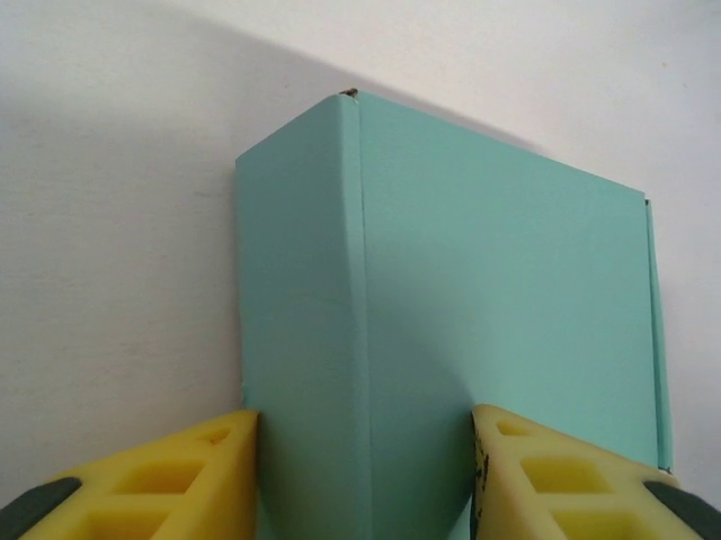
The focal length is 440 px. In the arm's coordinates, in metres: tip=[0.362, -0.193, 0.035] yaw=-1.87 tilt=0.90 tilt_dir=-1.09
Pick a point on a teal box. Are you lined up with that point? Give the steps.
Teal box: pixel (434, 270)
Spot straight below the gripper: (365, 433)
Gap right in the picture ≈ 0.002 m
Gap up in the picture ≈ 0.033 m
Picture right, in the arm's axes = (cos(yaw), sin(yaw)) = (cos(-1.87), sin(-1.87)) = (-0.295, -0.956)
Picture up, in the arm's axes = (-sin(yaw), cos(yaw)) = (0.956, -0.295)
Move = gap right * picture right + gap up * picture up = 0.002 * (-0.295, -0.956) + 0.033 * (0.956, -0.295) = (0.031, -0.012) m
Target = tip + move = (0.362, -0.193) + (0.031, -0.012) = (0.393, -0.205) m
Distance to move = sqrt(0.031^2 + (-0.012)^2) = 0.033 m
Lined up (within 0.02 m)? 0.033 >= 0.02, so no
